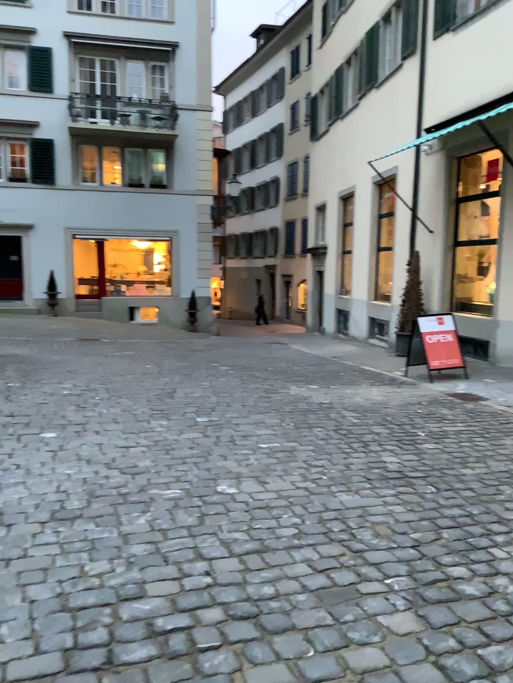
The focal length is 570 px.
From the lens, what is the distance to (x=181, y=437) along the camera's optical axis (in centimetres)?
457

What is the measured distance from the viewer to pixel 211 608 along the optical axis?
2.20 metres

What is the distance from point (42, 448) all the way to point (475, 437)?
138 inches

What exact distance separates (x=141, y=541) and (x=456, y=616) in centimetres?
144

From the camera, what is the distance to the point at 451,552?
2.77 m

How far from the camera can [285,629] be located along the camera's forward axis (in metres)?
2.10

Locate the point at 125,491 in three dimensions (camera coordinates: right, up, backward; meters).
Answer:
(-0.77, -0.94, -3.38)

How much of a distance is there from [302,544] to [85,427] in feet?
8.31

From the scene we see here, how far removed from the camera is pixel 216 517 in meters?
3.07

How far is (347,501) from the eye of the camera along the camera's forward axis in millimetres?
3373

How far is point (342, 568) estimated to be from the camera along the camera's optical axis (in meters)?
2.56

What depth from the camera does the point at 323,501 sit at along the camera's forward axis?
337 centimetres

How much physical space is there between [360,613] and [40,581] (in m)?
1.30

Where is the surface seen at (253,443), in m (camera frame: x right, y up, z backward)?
(-0.01, -0.87, -4.53)

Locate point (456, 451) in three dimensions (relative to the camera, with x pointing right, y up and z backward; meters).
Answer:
(1.59, -0.92, -4.48)

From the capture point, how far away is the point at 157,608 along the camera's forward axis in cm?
218
